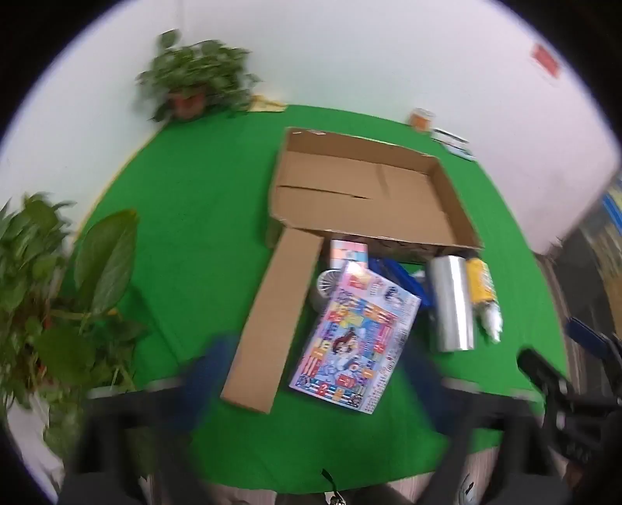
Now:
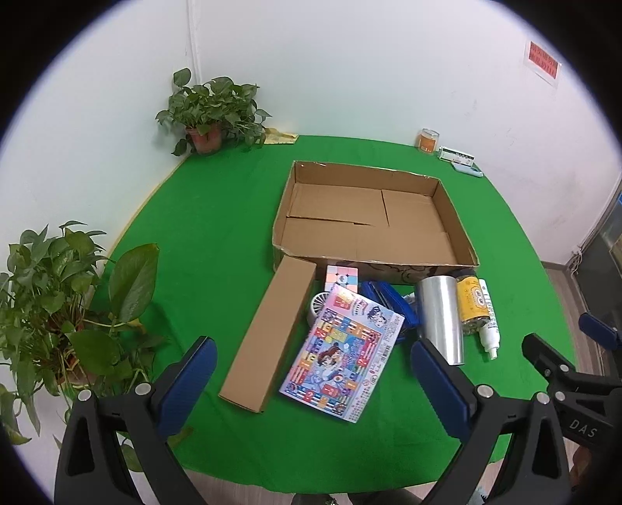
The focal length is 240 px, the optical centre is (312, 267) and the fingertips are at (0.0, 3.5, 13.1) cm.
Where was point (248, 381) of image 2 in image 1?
[256, 377]
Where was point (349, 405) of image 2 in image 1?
[365, 395]
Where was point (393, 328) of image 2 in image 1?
[409, 311]
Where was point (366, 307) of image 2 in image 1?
[382, 287]
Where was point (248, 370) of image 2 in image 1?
[253, 364]
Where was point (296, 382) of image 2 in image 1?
[309, 374]
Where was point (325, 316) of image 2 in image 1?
[339, 297]
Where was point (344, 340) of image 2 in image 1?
[360, 324]
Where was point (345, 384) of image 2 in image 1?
[361, 373]
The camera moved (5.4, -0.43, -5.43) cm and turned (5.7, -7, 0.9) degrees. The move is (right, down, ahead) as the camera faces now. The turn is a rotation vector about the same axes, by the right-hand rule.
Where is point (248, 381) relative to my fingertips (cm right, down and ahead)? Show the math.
In image 1: (256, 377)
Lens distortion: large, but it has little effect on this depth
Without the rotation = (256, 377) rotated by (-5.7, 7, -0.9) degrees = (286, 405)
Shift in x = 286 - 248 = 38 px
Pixels from centre = 286 - 312 = -26 px
Depth = (focal length × move right - pixels from centre × move ahead) / shift = (240 × 5.4 - (-26) × (-5.43)) / 38 = (1296 - 141.18) / 38 = 1154.82 / 38 = 30.4 cm
Right of the camera ≈ -9.0 cm
Down from the camera ≈ 16.1 cm
Offset = (right, down, depth) - fingertips = (-9.0, 16.1, 30.4) - (0.0, 3.5, 13.1) = (-9.0, 12.6, 17.3) cm
Between the fingers? no
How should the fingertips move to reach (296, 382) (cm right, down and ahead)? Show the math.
In image 1: (309, 374)
Lens distortion: small
Without the rotation = (309, 374) rotated by (-5.7, 7, -0.9) degrees = (341, 405)
Shift in x = 341 - 296 = 45 px
Pixels from centre = 341 - 312 = 29 px
Depth = (focal length × move right - pixels from centre × move ahead) / shift = (240 × 5.4 - 29 × (-5.43)) / 45 = (1296 - (-157.47)) / 45 = 1453.47 / 45 = 32.3 cm
Right of the camera ≈ -2.3 cm
Down from the camera ≈ 16.8 cm
Offset = (right, down, depth) - fingertips = (-2.3, 16.8, 32.3) - (0.0, 3.5, 13.1) = (-2.3, 13.3, 19.2) cm
Between the fingers? no
